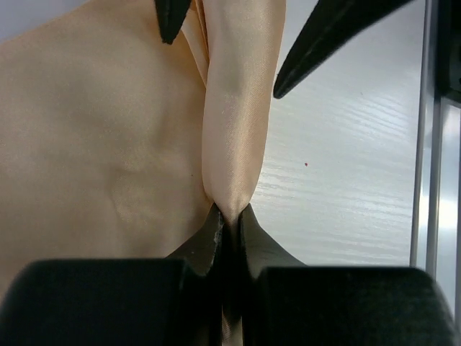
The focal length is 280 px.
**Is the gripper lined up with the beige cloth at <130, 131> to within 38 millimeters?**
No.

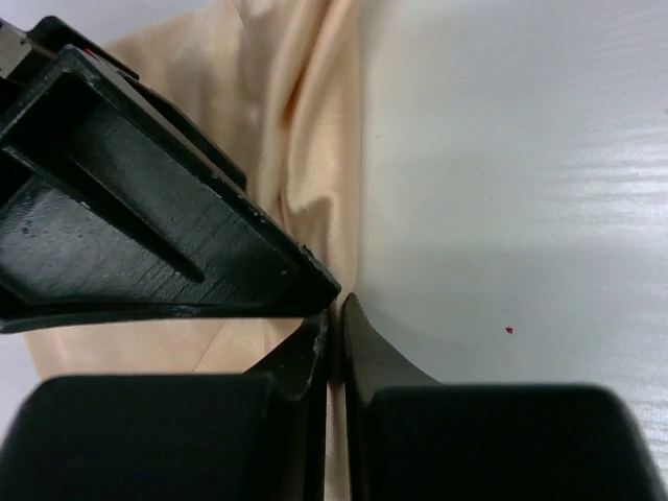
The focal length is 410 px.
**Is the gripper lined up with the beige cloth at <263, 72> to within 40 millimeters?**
No.

